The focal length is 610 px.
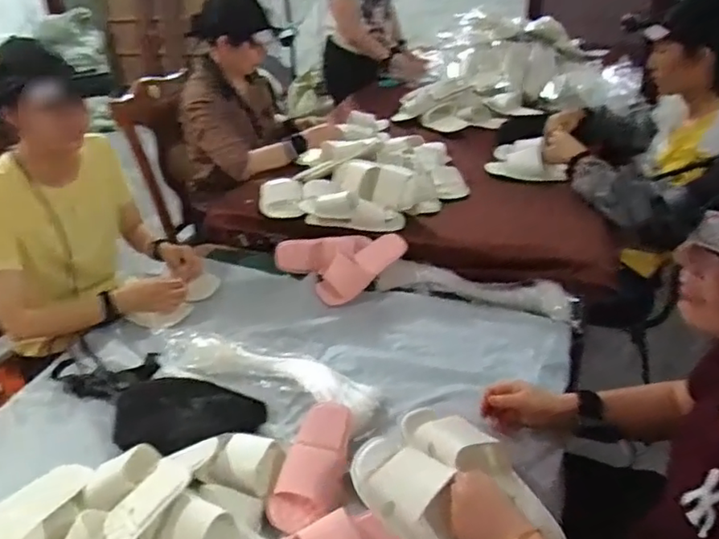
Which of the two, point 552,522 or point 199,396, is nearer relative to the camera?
point 552,522

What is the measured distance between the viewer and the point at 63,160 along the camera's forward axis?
1.190 m

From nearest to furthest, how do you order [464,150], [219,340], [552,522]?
[552,522] → [219,340] → [464,150]

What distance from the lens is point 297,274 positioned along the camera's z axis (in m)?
1.357

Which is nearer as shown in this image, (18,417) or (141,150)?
(18,417)

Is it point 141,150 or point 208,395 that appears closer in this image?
point 208,395

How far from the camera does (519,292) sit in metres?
1.205

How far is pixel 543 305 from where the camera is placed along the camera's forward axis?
1.181 metres

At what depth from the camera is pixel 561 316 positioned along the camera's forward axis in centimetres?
116.2

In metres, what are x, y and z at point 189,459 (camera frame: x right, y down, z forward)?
(-0.248, 0.277, 0.886)

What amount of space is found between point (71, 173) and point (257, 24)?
2.141 feet

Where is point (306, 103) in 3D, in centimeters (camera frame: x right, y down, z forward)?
(-24.6, -76.4, 279.9)

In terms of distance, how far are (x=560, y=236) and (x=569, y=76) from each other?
2.778ft

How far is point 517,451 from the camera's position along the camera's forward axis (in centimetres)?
93.9

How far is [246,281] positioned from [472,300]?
478 mm

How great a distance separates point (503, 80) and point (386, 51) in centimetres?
42.8

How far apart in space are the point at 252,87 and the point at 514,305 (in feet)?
3.321

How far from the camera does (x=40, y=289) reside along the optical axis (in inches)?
48.14

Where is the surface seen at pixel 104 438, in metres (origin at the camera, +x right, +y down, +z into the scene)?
(-0.419, 0.279, 1.002)

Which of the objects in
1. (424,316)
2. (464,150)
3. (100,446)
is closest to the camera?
(100,446)

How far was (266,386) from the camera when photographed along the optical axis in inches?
42.79

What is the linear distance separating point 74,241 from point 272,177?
50.7 cm

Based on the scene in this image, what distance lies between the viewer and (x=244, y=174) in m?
1.596
